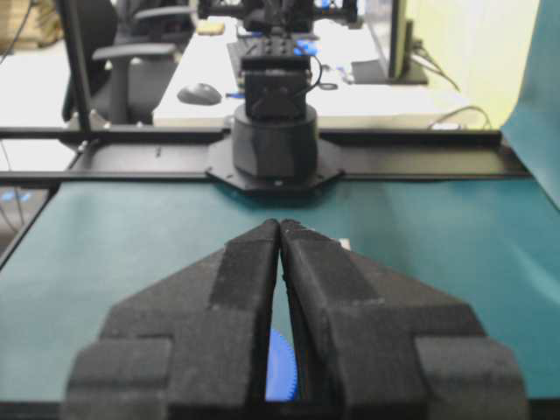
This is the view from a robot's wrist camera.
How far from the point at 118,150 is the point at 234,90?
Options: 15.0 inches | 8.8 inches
15.0 inches
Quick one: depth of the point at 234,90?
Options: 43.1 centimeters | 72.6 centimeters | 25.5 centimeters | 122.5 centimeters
122.5 centimeters
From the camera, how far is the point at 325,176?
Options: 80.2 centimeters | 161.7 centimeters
80.2 centimeters
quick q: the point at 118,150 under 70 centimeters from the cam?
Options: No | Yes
No
